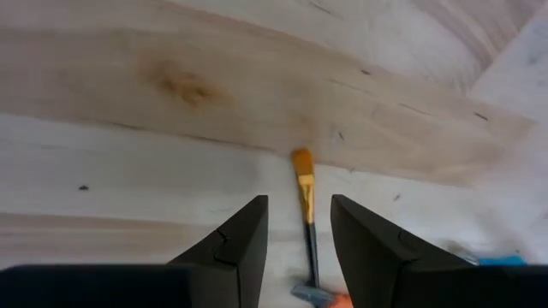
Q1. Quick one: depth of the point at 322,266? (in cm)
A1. ~18 cm.

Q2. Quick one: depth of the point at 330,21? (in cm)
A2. ~8 cm.

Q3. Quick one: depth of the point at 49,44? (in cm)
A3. ~7 cm.

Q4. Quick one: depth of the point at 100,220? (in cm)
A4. ~11 cm.

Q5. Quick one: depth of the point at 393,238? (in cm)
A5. ~7 cm.

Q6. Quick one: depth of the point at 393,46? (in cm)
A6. ~9 cm.

